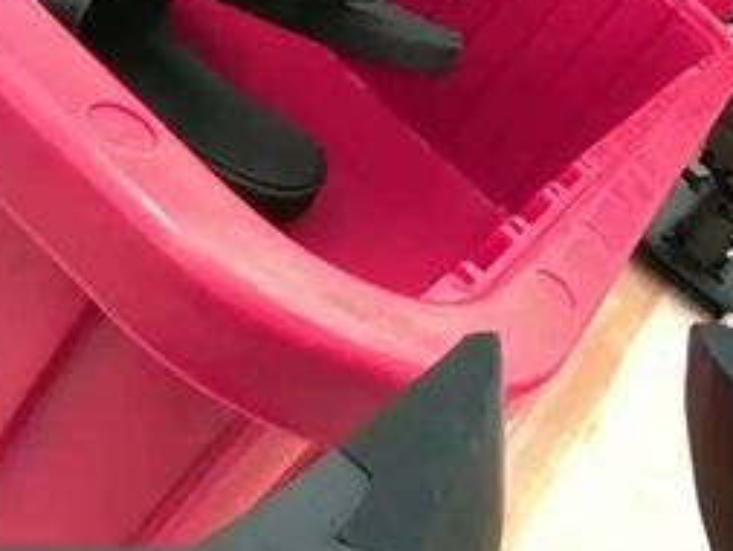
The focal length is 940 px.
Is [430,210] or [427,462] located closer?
[427,462]

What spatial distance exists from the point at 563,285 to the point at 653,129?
154 mm

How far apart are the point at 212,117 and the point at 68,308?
1.182ft

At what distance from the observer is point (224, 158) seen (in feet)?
1.552

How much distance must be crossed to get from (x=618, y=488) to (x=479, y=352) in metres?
0.441

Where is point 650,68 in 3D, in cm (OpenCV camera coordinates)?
(18.9, -13.8, 59.8)

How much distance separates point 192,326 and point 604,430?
1.527 feet

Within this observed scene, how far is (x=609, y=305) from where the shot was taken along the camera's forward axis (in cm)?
67.8

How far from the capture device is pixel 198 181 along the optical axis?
0.407 ft

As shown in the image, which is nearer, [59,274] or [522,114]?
[59,274]

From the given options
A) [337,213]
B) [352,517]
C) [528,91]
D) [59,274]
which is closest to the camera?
[352,517]

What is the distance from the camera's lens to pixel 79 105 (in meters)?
0.122

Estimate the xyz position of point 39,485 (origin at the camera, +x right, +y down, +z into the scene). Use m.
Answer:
(-0.053, 0.034, 0.167)

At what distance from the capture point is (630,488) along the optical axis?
0.509m

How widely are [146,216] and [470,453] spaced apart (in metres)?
0.056

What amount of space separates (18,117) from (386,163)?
534mm

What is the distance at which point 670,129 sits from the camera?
310 mm

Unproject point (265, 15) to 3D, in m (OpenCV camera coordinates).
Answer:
(-0.052, -0.137, 0.500)

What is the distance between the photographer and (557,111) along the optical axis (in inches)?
25.26

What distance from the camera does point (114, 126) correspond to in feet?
0.403

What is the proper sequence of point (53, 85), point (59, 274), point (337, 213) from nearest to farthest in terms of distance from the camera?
point (53, 85) → point (59, 274) → point (337, 213)

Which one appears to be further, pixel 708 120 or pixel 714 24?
pixel 714 24

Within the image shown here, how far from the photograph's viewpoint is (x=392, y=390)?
0.122 metres
